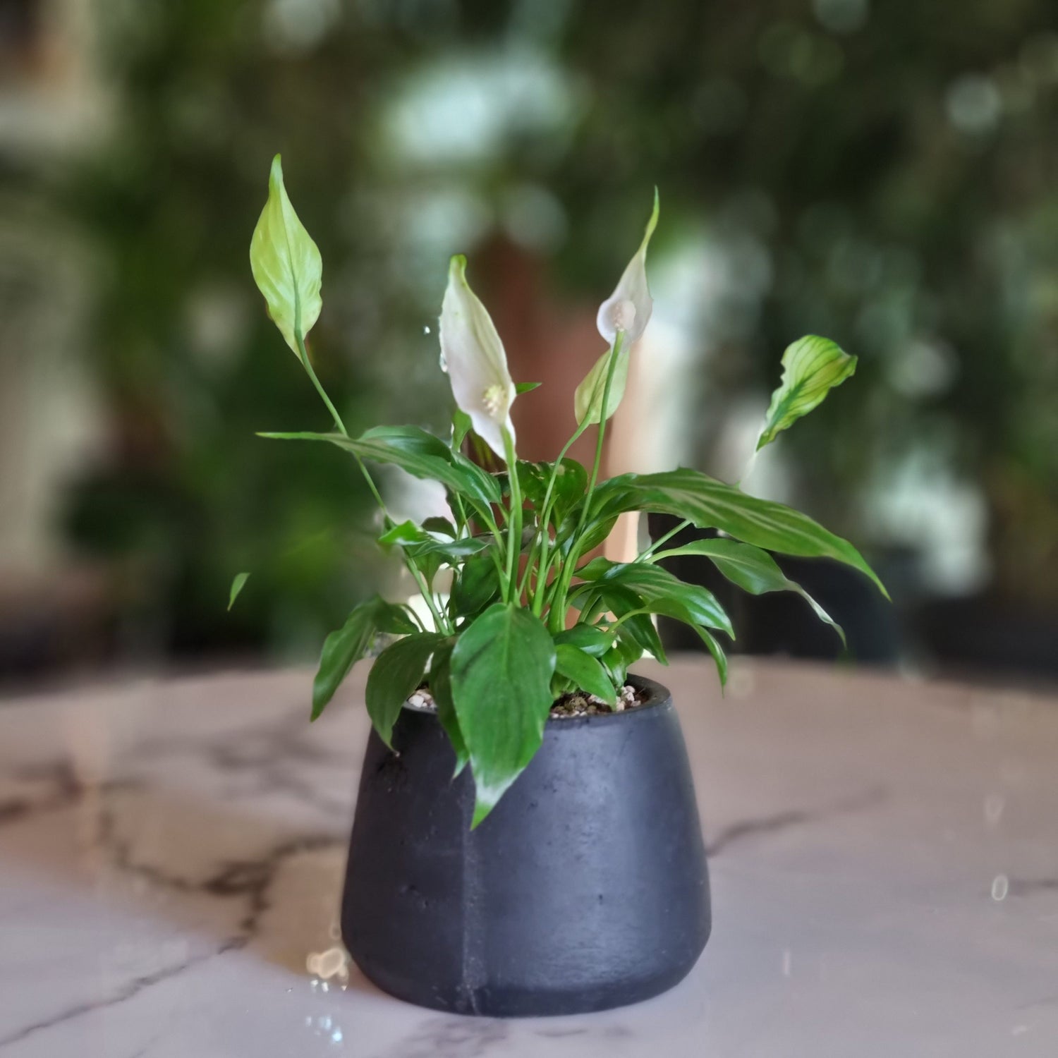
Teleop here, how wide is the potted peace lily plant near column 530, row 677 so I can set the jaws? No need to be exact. 231 mm
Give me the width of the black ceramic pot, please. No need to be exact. 130 mm
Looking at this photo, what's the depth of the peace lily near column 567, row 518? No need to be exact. 673 mm
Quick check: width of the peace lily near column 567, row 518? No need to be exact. 219 mm
